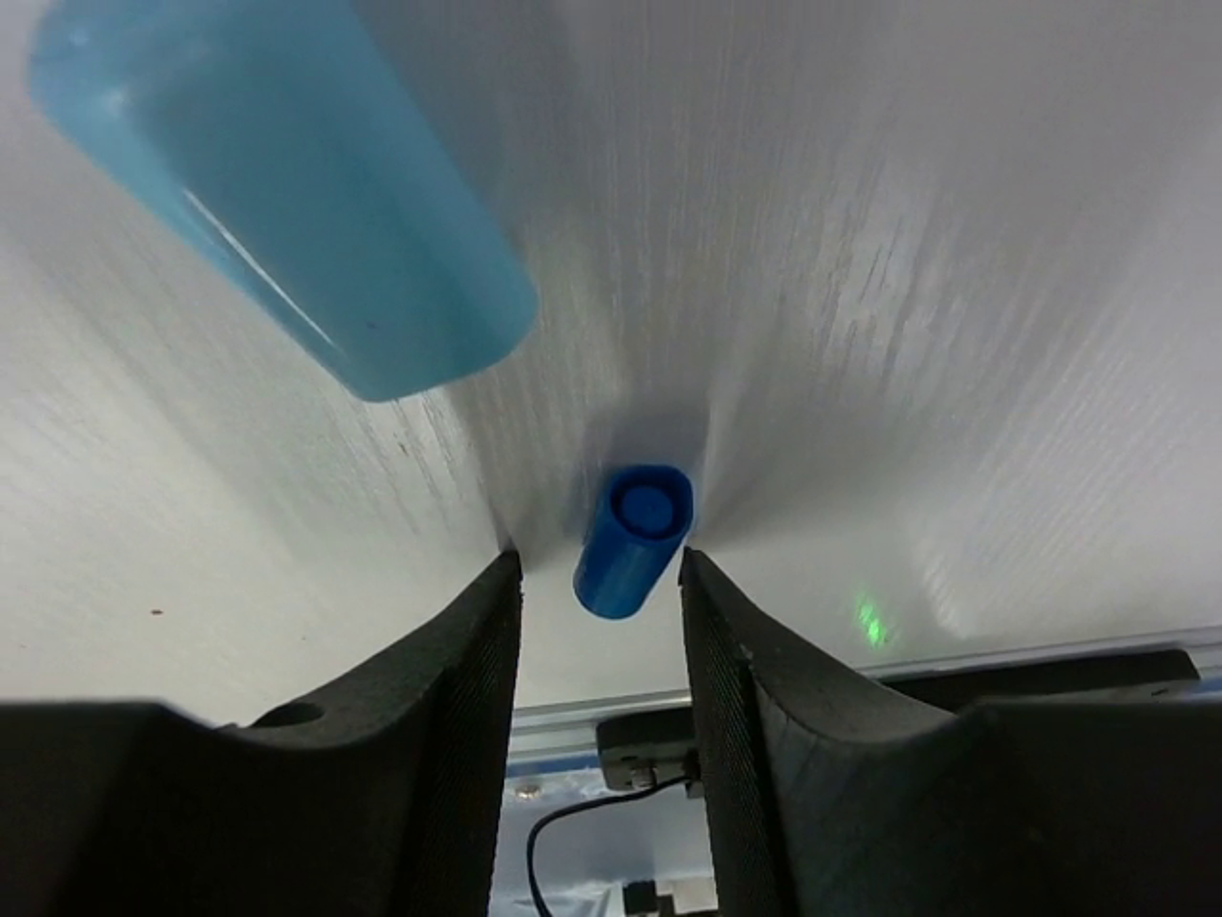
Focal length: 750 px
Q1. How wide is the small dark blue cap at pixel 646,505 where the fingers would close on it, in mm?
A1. 15 mm

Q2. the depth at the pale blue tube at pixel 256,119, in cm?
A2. 5.5 cm

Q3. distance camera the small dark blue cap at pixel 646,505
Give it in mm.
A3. 125 mm

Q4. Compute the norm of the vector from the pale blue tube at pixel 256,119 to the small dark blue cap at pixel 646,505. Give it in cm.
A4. 8.4 cm

